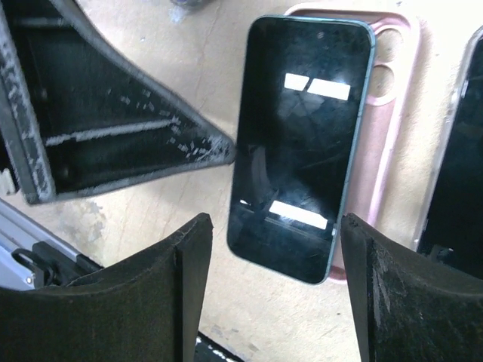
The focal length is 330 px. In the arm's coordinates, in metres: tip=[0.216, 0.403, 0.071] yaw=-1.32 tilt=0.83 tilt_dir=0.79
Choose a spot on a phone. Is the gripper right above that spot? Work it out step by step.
Phone: at (310, 54)
Going straight down, the gripper lands at: (317, 197)
Offset right in the picture ≈ -0.004 m
Offset up in the picture ≈ 0.078 m
Picture right, in the arm's axes = (cos(yaw), sin(yaw)) = (cos(-1.32), sin(-1.32)) = (0.248, -0.969)
Picture up, in the arm's axes = (-sin(yaw), cos(yaw)) = (0.969, 0.248)
Move = offset right × picture right + offset up × picture up = -0.004 × (0.248, -0.969) + 0.078 × (0.969, 0.248) = (0.075, 0.023) m
Goal = tip + move = (0.216, 0.403) + (0.075, 0.023) = (0.291, 0.426) m
Distance to move = √(0.075² + 0.023²) = 0.078 m
Lined up (within 0.02 m)? 0.078 ≥ 0.02, so no
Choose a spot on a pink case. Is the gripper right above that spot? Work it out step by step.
Pink case: at (383, 107)
Going straight down, the gripper lands at: (317, 197)
Offset right in the picture ≈ 0.032 m
Offset up in the picture ≈ 0.051 m
Picture right, in the arm's axes = (cos(yaw), sin(yaw)) = (cos(-1.32), sin(-1.32)) = (0.248, -0.969)
Picture up, in the arm's axes = (-sin(yaw), cos(yaw)) = (0.969, 0.248)
Move = offset right × picture right + offset up × picture up = 0.032 × (0.248, -0.969) + 0.051 × (0.969, 0.248) = (0.057, -0.018) m
Goal = tip + move = (0.216, 0.403) + (0.057, -0.018) = (0.273, 0.385) m
Distance to move = √(0.057² + (-0.018)²) = 0.060 m
Lined up (within 0.02 m)? 0.060 ≥ 0.02, so no
